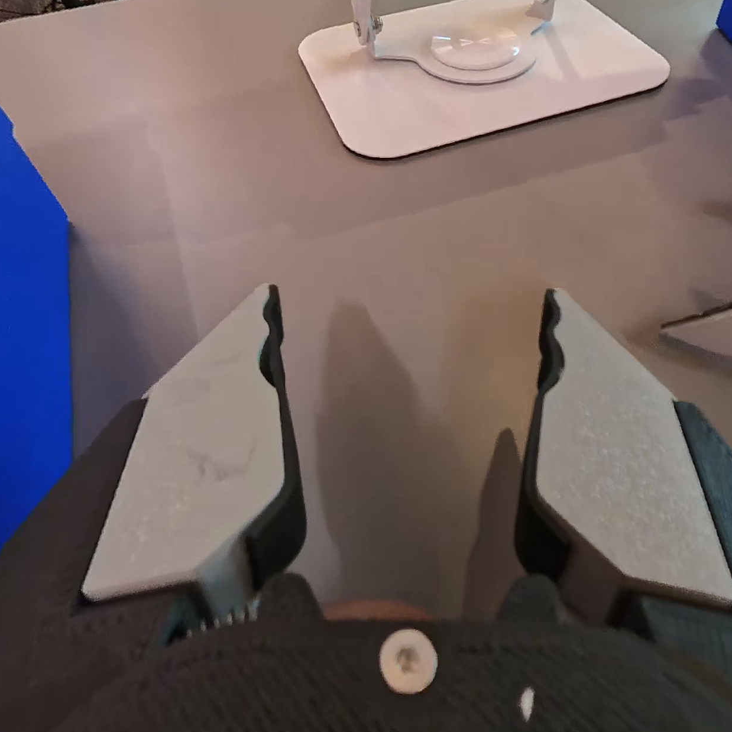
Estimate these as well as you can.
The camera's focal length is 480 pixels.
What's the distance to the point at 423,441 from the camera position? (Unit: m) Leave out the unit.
0.184
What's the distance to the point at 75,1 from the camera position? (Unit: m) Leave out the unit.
1.939
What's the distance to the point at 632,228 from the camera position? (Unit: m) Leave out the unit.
0.222
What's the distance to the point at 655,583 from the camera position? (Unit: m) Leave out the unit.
0.060
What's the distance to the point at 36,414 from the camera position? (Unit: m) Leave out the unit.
0.182
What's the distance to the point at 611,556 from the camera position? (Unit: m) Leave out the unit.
0.063
